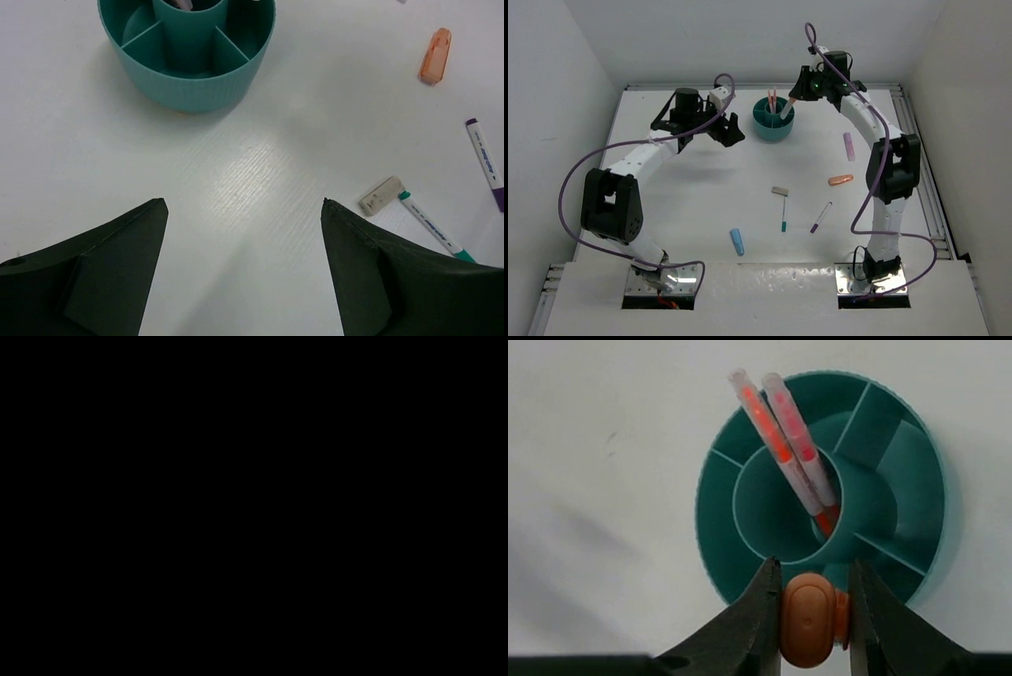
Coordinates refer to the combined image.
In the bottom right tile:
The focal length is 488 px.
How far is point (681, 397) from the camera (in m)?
0.42
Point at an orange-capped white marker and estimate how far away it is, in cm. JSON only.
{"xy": [815, 623], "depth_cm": 12.3}
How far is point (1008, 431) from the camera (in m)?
0.32
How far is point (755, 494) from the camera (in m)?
0.26
